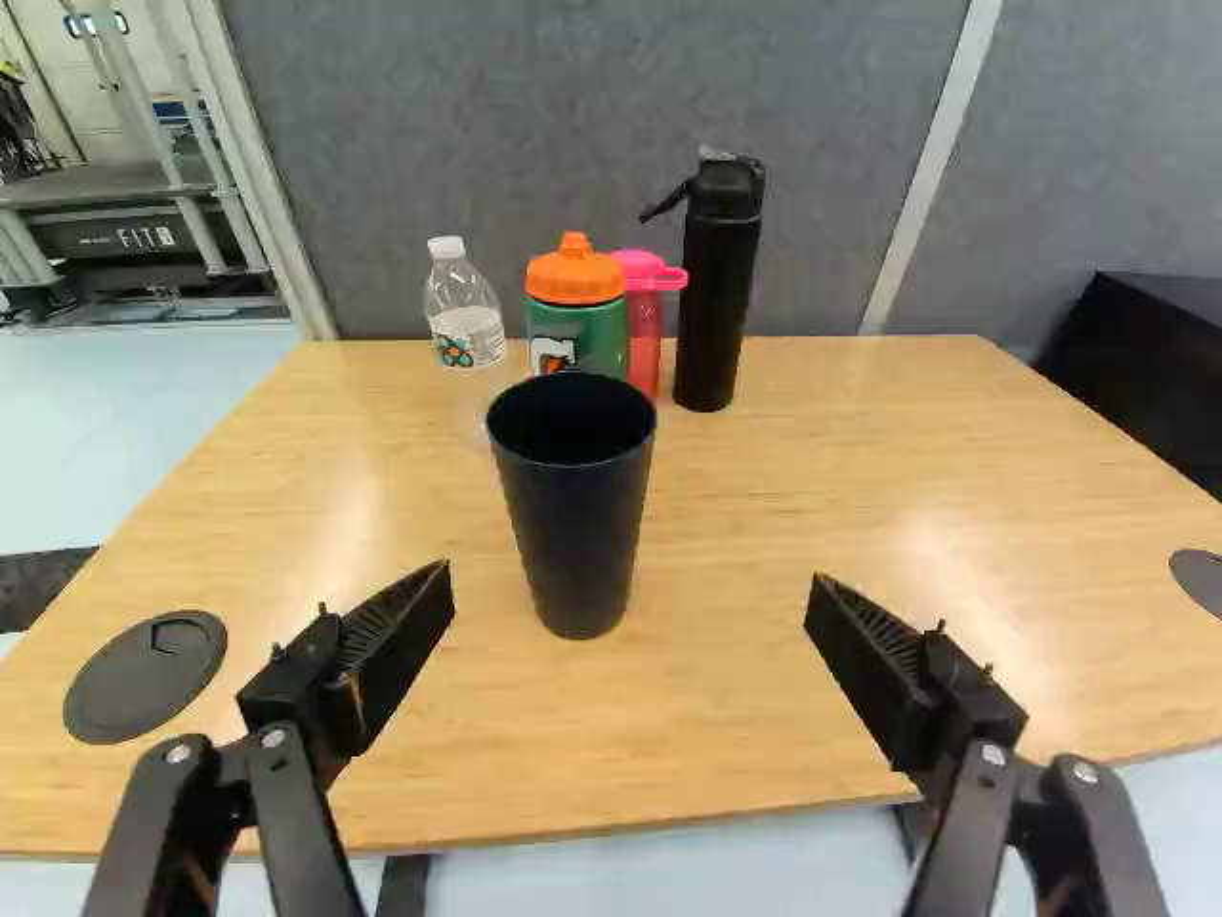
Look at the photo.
Q: Would getting the black cup to the pink-lidded bottle involve moving it closer to the camera or farther from the camera?
A: farther
Q: Is the black cup too wide to fit between gripper fingers opened all the way to 10 cm? Write 1 for yes and 0 for no.
A: 0
Q: Up or down: where is the pink-lidded bottle in the image relative to the black cup?
A: up
